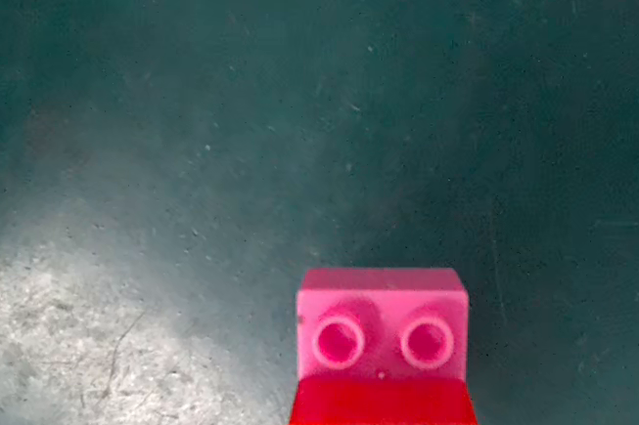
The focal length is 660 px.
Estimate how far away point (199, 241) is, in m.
0.219
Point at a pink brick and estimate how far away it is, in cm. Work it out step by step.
Location: (382, 320)
Endpoints: (297, 322), (467, 323)
Size in the image = √((467 - 297)² + (323 - 322)²) = 170 px
Actual size ≈ 3.0 cm
Depth = focal length · actual size / size in the image = 660 · 3.0 / 170 = 11.6 cm
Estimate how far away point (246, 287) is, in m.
0.222
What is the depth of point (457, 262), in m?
0.222
